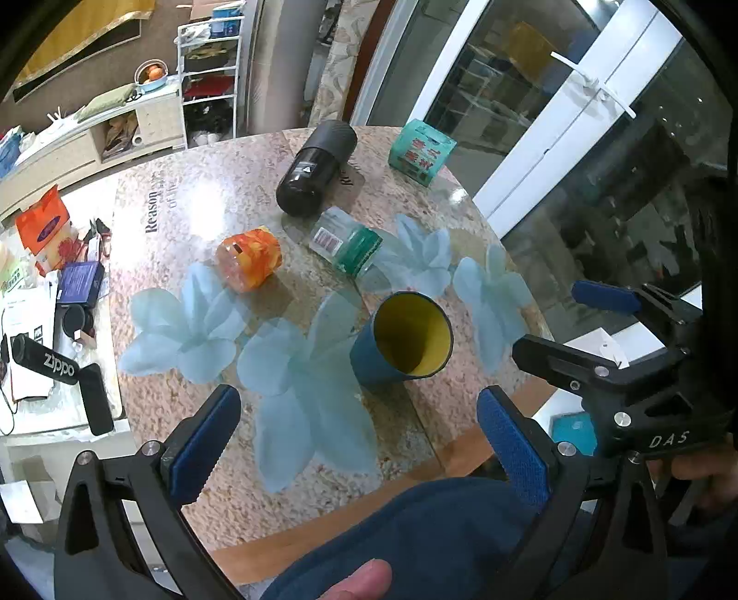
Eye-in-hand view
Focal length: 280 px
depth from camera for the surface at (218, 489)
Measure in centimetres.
roughly 23 centimeters
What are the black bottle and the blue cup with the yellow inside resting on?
The speckled table.
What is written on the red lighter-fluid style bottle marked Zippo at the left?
That Zippo bottle is black, not red.
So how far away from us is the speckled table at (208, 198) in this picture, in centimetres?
roughly 36 centimeters
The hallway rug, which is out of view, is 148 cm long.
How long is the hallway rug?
148 cm
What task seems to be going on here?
Someone seems to be using a hand-held gripper to handle the containers on the table.
